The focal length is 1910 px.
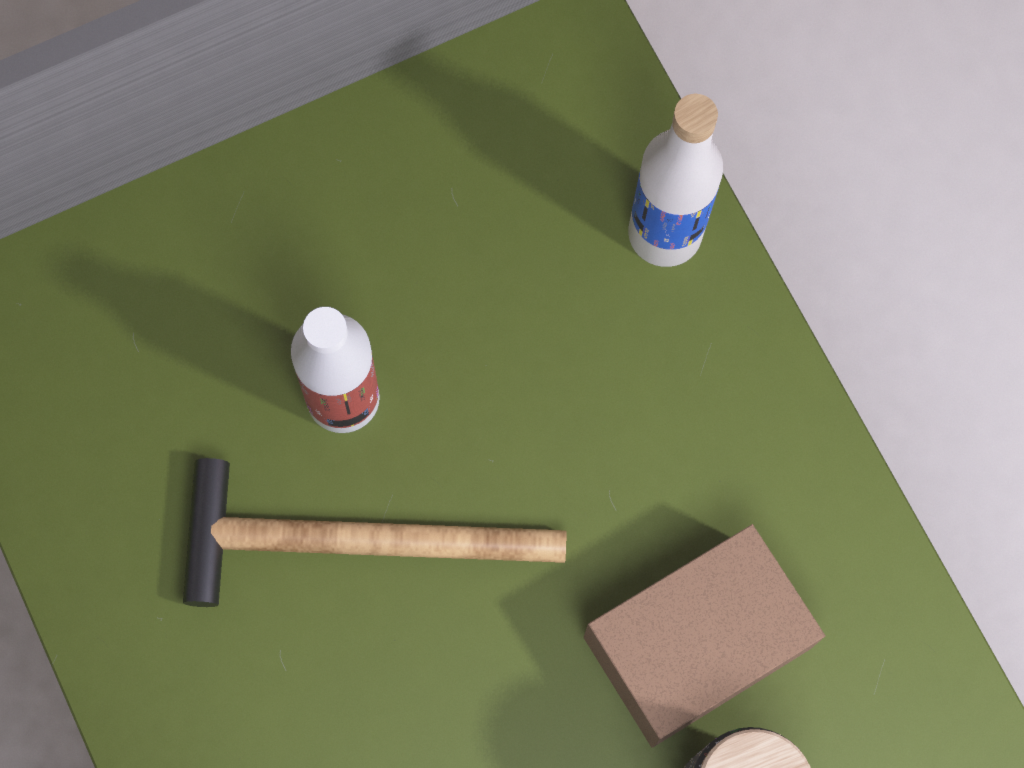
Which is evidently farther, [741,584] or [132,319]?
[132,319]

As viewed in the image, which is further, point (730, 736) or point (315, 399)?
point (315, 399)

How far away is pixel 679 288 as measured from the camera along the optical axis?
152.9 centimetres

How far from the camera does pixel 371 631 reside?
144.9cm

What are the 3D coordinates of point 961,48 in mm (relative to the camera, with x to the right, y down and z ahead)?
(532, -397, 2262)

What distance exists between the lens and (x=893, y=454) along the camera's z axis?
83.59 inches

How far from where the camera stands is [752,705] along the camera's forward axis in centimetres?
143.8

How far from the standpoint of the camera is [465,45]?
1585mm

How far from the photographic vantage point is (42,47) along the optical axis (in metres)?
1.33

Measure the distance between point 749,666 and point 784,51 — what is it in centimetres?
107.4

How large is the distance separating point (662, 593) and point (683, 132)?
0.33 m

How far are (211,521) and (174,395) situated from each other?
11.5cm

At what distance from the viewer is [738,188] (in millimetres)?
2208

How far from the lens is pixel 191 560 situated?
4.715 feet

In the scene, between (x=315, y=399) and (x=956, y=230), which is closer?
(x=315, y=399)

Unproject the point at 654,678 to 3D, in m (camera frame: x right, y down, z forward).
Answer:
(0.102, 0.212, 1.373)

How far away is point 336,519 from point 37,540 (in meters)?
0.23
